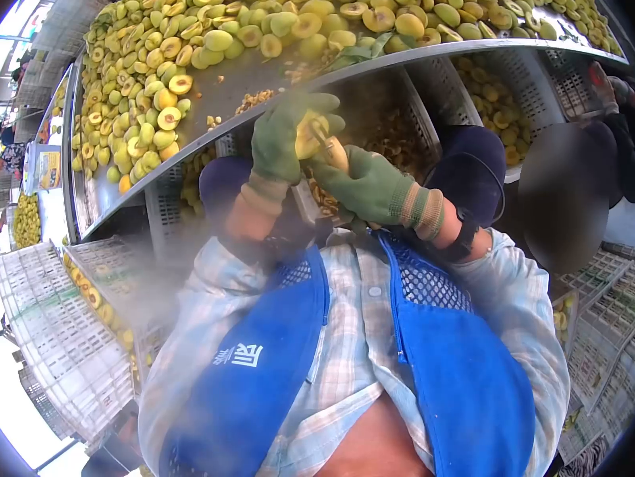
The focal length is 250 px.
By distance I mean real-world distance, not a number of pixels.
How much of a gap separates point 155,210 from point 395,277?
0.829 meters

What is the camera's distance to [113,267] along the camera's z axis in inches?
23.70

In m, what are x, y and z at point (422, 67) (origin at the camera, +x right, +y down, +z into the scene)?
(0.341, -0.539, 0.584)

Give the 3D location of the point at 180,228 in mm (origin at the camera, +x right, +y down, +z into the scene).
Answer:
(-507, -33, 805)

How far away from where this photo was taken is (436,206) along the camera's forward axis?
0.226 meters

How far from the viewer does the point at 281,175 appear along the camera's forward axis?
0.819 ft

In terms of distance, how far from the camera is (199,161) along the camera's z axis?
0.790 meters

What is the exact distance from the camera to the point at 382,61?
321 millimetres

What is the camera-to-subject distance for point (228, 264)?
0.886 feet

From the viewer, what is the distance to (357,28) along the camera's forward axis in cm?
35.7

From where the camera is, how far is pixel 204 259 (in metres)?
0.281

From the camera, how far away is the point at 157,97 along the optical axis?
418 millimetres

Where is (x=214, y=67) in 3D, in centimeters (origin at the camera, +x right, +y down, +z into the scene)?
(-24.9, -41.3, 44.5)

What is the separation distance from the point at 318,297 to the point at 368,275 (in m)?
0.057

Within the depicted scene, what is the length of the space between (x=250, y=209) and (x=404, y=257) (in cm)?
17.3

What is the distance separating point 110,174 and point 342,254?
2.405 ft

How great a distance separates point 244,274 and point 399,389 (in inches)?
8.40

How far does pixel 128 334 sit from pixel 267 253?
49.0 centimetres
